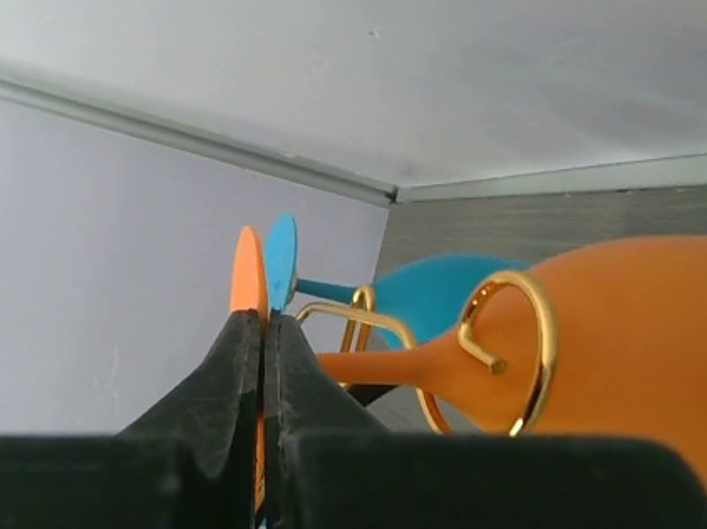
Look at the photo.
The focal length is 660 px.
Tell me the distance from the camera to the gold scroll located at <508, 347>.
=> roughly 18.7 centimeters
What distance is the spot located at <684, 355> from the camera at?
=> roughly 18.9 centimeters
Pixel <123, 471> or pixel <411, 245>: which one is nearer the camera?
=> pixel <123, 471>
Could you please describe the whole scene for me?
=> Two stemmed objects that look like wine glasses, one orange and one blue, lie on their sides in the view among curled gold metal wires. The dark fingers of a gripper reach in from the bottom, close to their flat round bases. Behind them are plain pale and grey surfaces separated by light-coloured strips.
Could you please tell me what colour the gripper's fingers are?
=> Black or dark grey.
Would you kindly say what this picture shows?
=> A dark gripper is beside an orange and a blue stemmed object, which look like wine glasses on their sides, with curled gold wire around them.
